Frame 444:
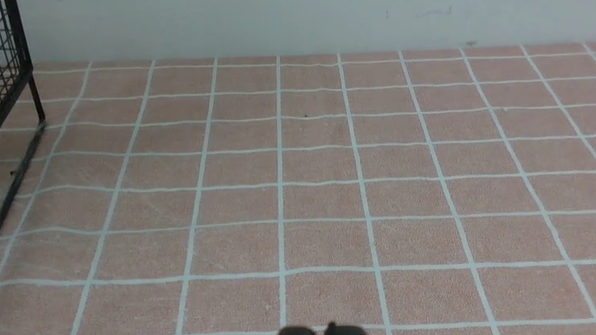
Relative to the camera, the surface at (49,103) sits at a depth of 0.616 meters.
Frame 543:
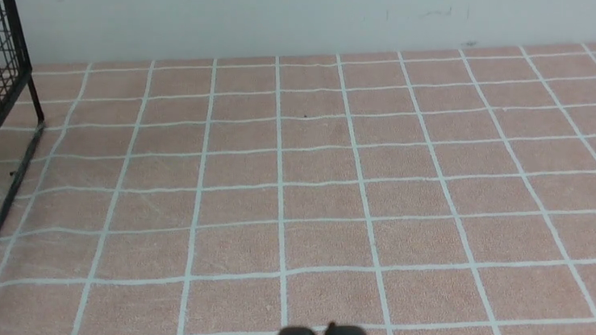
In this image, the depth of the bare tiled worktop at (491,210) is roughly 0.497 meters.
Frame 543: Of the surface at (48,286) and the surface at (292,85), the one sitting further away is the surface at (292,85).
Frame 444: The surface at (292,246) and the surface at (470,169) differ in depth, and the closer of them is the surface at (292,246).
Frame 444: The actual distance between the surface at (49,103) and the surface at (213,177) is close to 0.183 meters.
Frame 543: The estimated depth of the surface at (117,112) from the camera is 0.608 meters.
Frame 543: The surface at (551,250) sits 0.464 meters from the camera.
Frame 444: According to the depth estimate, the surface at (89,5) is 0.674 meters from the camera.
